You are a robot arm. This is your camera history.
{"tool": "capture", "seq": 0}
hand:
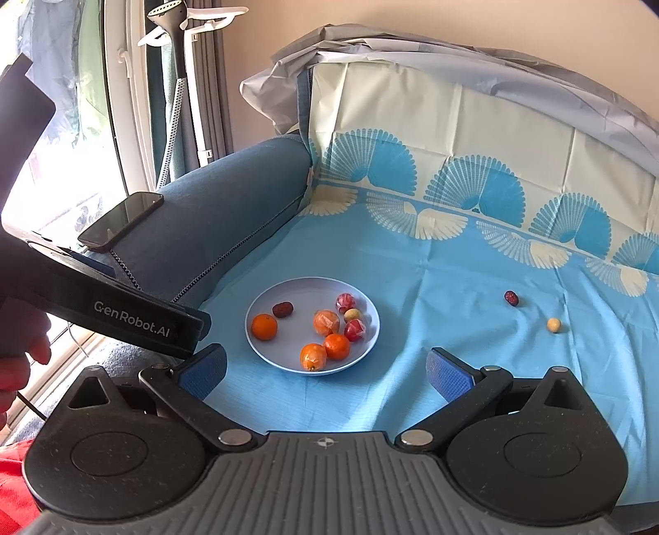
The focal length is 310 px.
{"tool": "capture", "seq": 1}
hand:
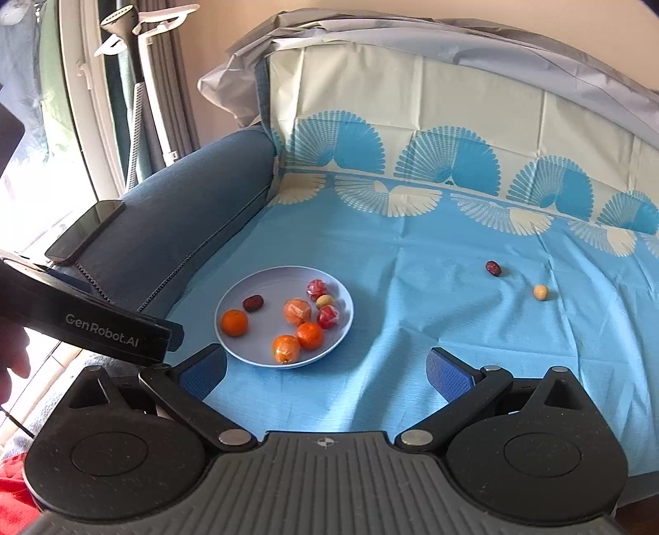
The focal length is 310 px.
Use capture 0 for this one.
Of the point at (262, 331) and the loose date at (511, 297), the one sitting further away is the loose date at (511, 297).
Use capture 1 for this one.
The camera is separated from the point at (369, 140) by 72 centimetres.
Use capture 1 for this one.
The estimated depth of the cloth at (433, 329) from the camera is 41 centimetres.
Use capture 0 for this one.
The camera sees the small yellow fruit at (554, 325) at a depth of 44 centimetres.
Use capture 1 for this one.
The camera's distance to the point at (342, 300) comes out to 45 centimetres.
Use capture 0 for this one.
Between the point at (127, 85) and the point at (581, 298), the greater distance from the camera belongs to the point at (127, 85).
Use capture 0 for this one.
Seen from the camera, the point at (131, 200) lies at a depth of 45 centimetres.
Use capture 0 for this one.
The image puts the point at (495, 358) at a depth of 41 centimetres.
